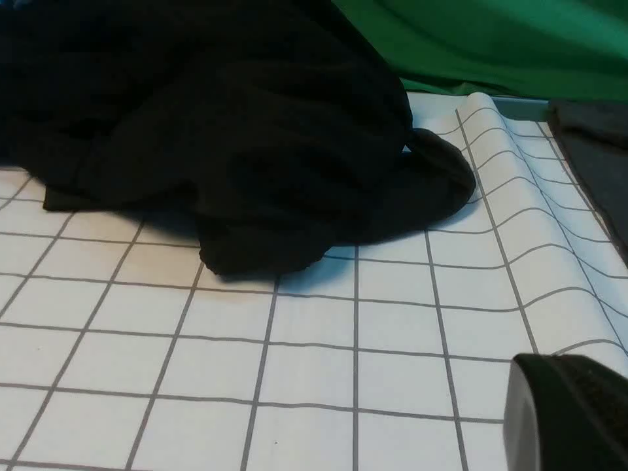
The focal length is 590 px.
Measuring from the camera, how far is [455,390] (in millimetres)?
291

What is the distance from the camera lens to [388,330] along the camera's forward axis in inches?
12.77

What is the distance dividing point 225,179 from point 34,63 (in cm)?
20.9

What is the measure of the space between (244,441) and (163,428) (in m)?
0.037

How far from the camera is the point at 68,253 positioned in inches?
14.59

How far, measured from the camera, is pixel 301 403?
281 millimetres

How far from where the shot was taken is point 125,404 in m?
0.278

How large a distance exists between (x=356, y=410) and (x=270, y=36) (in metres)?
0.258

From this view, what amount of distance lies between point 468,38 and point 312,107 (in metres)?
0.280

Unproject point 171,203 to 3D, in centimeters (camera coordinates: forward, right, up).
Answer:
(37.6, -9.0, 2.0)

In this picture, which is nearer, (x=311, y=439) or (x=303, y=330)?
(x=311, y=439)

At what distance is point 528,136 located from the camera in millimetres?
531

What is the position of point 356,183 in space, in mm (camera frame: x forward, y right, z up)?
(374, 27, 33)

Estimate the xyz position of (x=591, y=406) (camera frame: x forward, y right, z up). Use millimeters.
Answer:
(95, 45, -28)

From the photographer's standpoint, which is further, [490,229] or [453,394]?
[490,229]

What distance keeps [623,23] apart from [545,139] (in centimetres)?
15.1

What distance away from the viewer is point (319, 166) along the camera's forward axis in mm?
352

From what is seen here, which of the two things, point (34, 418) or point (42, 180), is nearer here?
point (34, 418)

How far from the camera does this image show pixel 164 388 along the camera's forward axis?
0.286 meters

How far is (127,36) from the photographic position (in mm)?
420

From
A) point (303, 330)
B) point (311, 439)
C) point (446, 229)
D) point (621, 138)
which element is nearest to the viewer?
point (311, 439)

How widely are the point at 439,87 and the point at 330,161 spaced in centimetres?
29.5

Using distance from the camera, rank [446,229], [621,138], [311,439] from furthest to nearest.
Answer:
1. [621,138]
2. [446,229]
3. [311,439]
